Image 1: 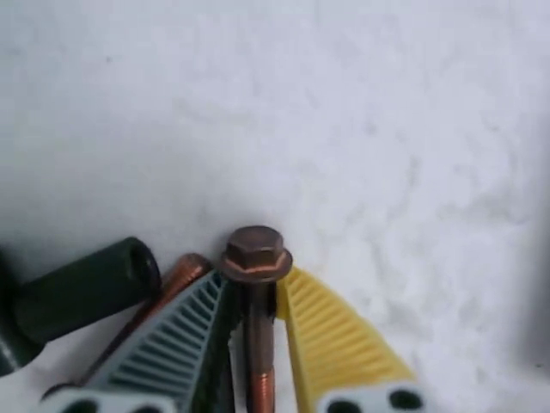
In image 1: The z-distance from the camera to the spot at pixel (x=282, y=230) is 4.9 inches.
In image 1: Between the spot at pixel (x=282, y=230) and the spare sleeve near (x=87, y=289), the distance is 2.3 inches.
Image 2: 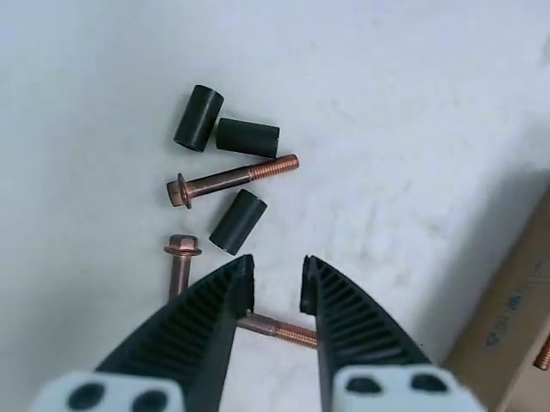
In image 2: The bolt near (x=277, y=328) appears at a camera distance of 8.4 inches.
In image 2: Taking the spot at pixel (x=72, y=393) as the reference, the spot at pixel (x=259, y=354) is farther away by 5.9 inches.
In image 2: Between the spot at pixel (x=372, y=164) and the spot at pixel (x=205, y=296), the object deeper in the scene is the spot at pixel (x=372, y=164).
